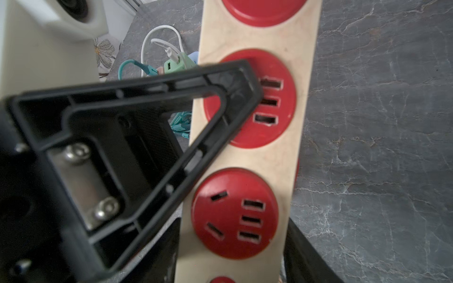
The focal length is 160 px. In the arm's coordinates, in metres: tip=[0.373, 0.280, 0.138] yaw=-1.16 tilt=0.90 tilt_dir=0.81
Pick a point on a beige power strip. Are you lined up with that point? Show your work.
Beige power strip: at (288, 39)
Where the gripper would land if lowered vertically: (274, 213)
Offset right in the image ≈ 0.046 m
Offset up in the image ≈ 0.071 m
Image right, in the arm's axes = (cos(yaw), sin(yaw)) = (cos(-1.16), sin(-1.16)) = (0.399, -0.917)
Image up, in the arm's axes = (-sin(yaw), cos(yaw)) = (0.917, 0.399)
Move = offset right × image right + offset up × image up = 0.046 × (0.399, -0.917) + 0.071 × (0.917, 0.399) = (0.083, -0.014) m
Goal = tip + move = (0.373, 0.280) + (0.083, -0.014) = (0.456, 0.266) m
Length of the move = √(0.083² + (-0.014)²) = 0.084 m
Lined up (within 0.02 m)? 0.084 ≥ 0.02, so no
